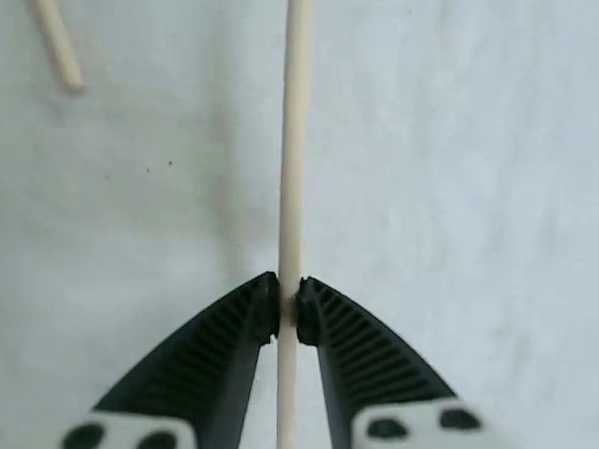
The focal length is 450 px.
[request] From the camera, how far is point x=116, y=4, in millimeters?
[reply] ~137 mm
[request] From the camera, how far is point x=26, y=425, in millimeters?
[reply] ~180 mm
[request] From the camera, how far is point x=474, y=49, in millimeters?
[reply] ~183 mm
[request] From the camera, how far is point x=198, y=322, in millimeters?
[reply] ~107 mm
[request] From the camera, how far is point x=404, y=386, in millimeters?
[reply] ~90 mm
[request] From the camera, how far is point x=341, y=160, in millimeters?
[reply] ~186 mm
